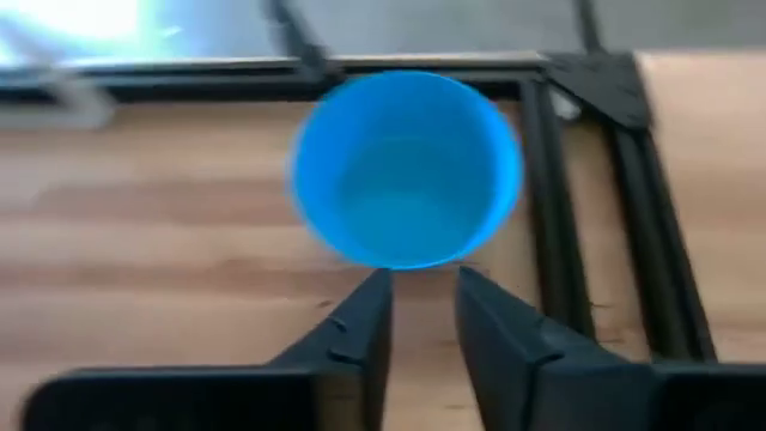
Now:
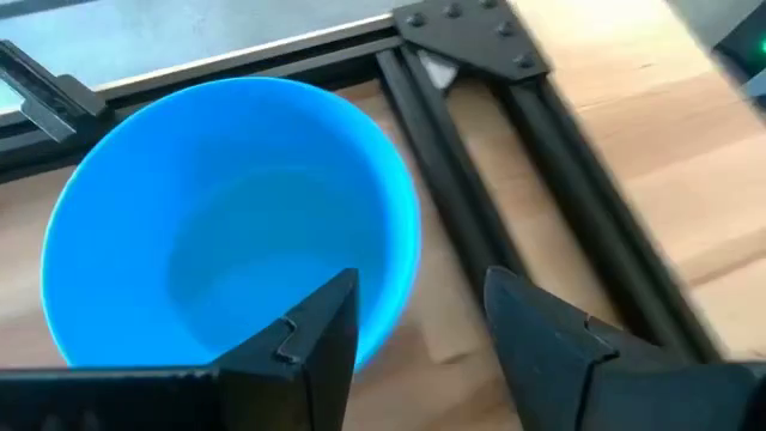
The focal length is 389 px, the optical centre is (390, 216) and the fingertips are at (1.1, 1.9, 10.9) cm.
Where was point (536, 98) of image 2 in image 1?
[636, 145]
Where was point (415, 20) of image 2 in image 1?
[561, 65]
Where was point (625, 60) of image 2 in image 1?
[733, 137]
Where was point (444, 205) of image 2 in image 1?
[538, 201]
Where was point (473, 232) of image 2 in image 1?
[550, 223]
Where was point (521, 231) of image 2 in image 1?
[587, 236]
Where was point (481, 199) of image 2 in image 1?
[564, 204]
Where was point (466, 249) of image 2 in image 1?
[542, 233]
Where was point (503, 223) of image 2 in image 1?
[575, 225]
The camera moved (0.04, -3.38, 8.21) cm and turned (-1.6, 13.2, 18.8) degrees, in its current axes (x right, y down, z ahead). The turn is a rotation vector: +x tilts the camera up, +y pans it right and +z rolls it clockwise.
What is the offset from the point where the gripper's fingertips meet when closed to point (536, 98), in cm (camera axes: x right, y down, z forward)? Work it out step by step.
Match in image 1: (636, 145)
Lens distortion: small
Corrected for the turn = (636, 145) rotated by (1.6, -13.2, -18.8) degrees = (495, 86)
Parallax in x = 495 - 536 = -41 px
Pixels from centre = 495 - 390 = 105 px
Depth = (focal length * move right - pixels from centre * move ahead) / parallax = (389 * 0.04 - 105 * 8.21) / (-41) = (15.56 - 862.05) / (-41) = -846.49 / (-41) = 20.6 cm
Right of the camera = (x - centre x) * depth / focal length = (536 - 390) * 20.6 / 389 = 7.7 cm
Down from the camera = (y - centre y) * depth / focal length = (98 - 216) * 20.6 / 389 = -6.2 cm
Offset = (right, down, depth) - fingertips = (7.7, -6.2, 20.6) - (1.1, 1.9, 10.9) = (6.6, -8.1, 9.7) cm
Would closing now pinch that exact spot? no
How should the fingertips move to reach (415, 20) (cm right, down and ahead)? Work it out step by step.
Match in image 1: (561, 65)
Lens distortion: small, but the parallax is too slight for a reliable depth
Depth: about 22.0 cm
Right of the camera = (x - centre x) * depth / focal length = (415 - 390) * 22.0 / 389 = 1.4 cm
Down from the camera = (y - centre y) * depth / focal length = (20 - 216) * 22.0 / 389 = -11.1 cm
Offset = (right, down, depth) - fingertips = (1.4, -11.1, 22.0) - (1.1, 1.9, 10.9) = (0.3, -13.0, 11.1) cm
Would closing now pinch that exact spot? no
